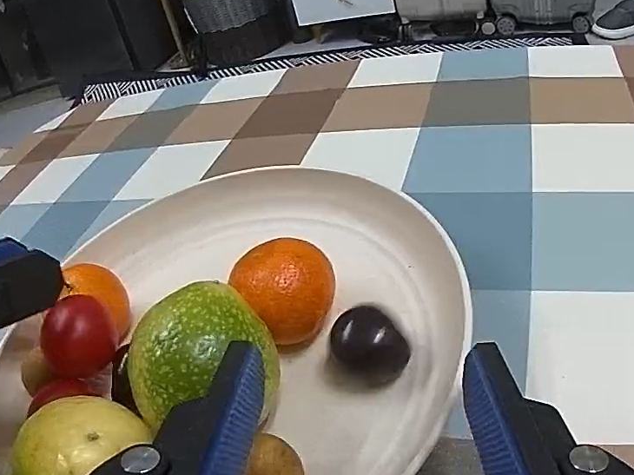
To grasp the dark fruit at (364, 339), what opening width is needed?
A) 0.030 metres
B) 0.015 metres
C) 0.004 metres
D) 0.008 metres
A
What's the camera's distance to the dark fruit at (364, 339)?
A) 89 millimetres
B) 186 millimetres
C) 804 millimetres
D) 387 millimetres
B
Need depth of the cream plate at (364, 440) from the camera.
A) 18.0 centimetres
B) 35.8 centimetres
A
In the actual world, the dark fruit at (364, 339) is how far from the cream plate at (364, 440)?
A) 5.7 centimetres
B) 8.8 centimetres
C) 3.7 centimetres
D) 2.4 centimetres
C
